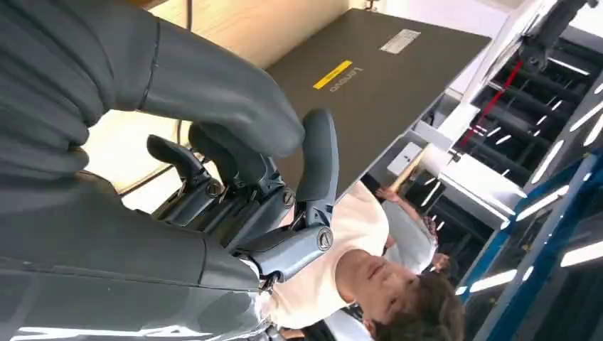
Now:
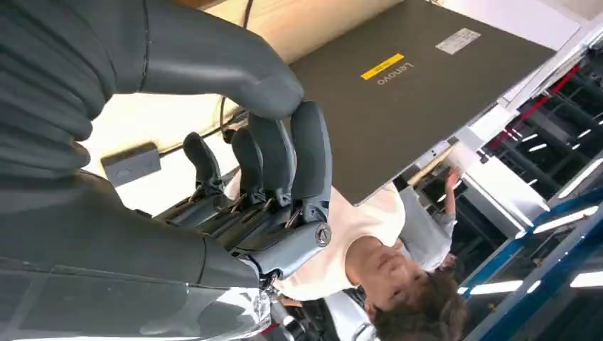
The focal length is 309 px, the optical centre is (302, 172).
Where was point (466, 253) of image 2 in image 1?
[458, 251]
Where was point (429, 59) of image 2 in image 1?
[375, 61]
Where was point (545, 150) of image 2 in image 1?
[510, 140]
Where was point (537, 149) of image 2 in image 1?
[503, 141]
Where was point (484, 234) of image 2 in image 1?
[472, 230]
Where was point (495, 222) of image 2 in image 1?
[479, 217]
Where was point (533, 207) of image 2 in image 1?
[511, 195]
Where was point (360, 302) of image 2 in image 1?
[360, 318]
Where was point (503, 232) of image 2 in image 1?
[489, 225]
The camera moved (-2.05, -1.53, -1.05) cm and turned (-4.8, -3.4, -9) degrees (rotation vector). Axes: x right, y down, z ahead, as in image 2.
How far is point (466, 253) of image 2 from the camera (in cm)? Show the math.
In image 1: (458, 251)
Lens distortion: small
With the camera's turn undone = (458, 251) rotated by (4.8, 3.4, 9) degrees = (465, 251)
Disparity in y = 251 - 253 = -2 px, too small to triangulate
Estimated depth ≈ 520.8 cm
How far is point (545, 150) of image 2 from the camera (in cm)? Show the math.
In image 1: (510, 140)
Lens distortion: small
With the camera's turn undone = (510, 140) rotated by (4.8, 3.4, 9) degrees = (544, 148)
Disparity in y = 148 - 150 = -2 px, too small to triangulate
Estimated depth ≈ 490.7 cm
